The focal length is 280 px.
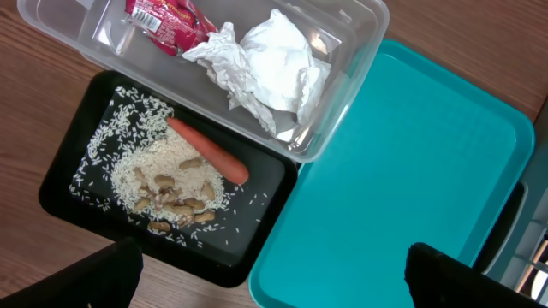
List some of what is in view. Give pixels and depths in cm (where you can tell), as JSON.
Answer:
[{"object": "black tray", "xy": [77, 162], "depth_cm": 35.4}, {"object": "clear tub", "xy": [360, 26]}, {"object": "red wrapper", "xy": [163, 15], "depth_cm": 33.3}, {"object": "carrot", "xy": [208, 151], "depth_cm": 35.5}]

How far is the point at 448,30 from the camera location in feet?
1.299

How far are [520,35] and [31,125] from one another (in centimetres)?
68.9

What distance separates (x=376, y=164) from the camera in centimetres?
39.8

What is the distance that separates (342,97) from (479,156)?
0.893ft

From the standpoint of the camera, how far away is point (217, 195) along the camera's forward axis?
0.379 m

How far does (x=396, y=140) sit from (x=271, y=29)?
0.755 ft

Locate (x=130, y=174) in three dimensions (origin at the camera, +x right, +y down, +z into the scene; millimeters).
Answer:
(-188, 25, 362)

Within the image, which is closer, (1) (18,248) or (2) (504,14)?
(1) (18,248)

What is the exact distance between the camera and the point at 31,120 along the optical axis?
351 millimetres

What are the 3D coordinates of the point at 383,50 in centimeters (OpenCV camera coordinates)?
(15.0, -14.4, 38.3)

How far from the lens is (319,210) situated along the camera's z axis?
39.5 cm

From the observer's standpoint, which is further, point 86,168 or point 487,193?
point 487,193

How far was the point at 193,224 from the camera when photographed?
0.379 metres

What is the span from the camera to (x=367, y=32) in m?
0.297

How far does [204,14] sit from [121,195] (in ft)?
0.851

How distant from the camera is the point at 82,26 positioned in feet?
1.087
